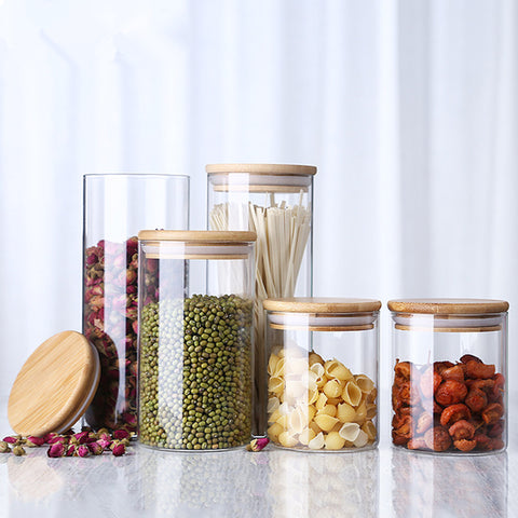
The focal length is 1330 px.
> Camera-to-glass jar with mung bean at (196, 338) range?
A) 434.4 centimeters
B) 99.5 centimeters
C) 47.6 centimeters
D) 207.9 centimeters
B) 99.5 centimeters
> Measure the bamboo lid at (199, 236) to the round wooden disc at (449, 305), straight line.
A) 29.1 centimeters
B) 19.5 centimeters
B) 19.5 centimeters
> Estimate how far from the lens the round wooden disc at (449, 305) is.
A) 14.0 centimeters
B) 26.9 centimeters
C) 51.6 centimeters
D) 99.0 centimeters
D) 99.0 centimeters
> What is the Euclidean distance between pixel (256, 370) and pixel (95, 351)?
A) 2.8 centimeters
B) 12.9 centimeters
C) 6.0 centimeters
B) 12.9 centimeters
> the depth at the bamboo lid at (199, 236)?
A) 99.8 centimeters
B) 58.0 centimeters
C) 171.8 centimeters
A) 99.8 centimeters
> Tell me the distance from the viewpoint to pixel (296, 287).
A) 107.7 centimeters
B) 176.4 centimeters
A) 107.7 centimeters
